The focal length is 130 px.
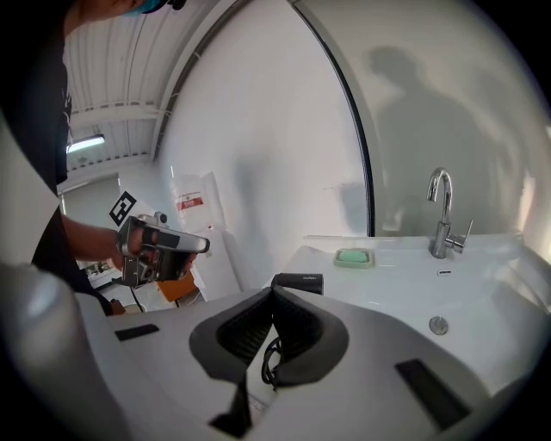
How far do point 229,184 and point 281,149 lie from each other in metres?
0.435

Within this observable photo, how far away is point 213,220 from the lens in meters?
0.983

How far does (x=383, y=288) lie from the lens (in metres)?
0.257

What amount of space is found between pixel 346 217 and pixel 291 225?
0.247 metres

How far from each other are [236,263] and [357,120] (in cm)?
120.6

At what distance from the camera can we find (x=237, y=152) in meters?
0.684

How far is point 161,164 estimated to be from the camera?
2081mm

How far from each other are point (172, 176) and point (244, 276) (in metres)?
1.837

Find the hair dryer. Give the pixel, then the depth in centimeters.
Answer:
(298,282), 26.6 centimeters

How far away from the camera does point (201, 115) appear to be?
2.706ft

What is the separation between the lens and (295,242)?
614 millimetres

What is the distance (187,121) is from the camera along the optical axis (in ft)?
3.289

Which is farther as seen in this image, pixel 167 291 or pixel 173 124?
pixel 173 124

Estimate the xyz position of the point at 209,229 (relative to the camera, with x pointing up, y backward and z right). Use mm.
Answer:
(-73, -960, -527)

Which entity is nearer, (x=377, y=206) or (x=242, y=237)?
(x=377, y=206)

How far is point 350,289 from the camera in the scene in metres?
0.296

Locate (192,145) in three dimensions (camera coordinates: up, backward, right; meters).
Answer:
(0.718, -1.012, -0.800)
